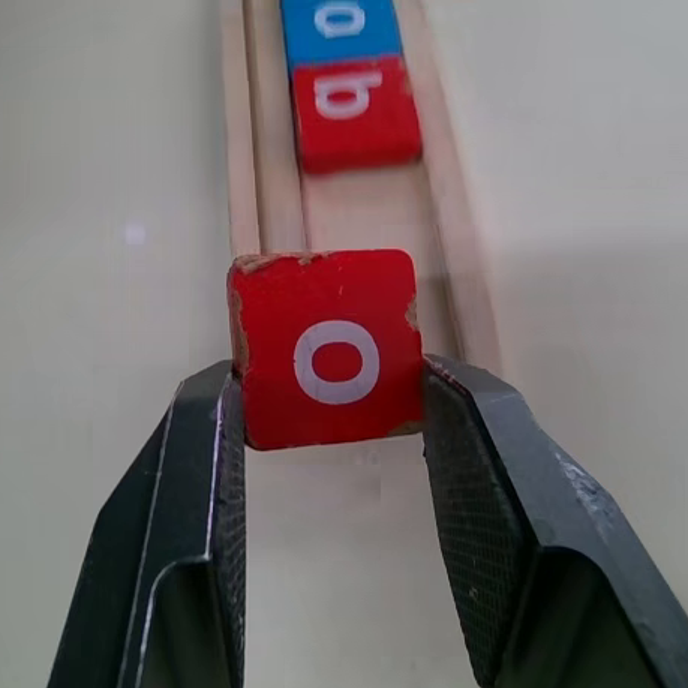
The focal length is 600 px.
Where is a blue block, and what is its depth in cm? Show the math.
Position in the image: (336, 23)
Edges: (283, 29), (394, 13)
Size in the image = √((394 - 283)² + (29 - 13)²) = 112 px
Real size ≈ 3.3 cm
Depth = focal length · real size / size in the image = 600 · 3.3 / 112 = 17.7 cm
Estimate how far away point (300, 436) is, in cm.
9.8
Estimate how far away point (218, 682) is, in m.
0.067
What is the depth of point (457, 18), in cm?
17.5
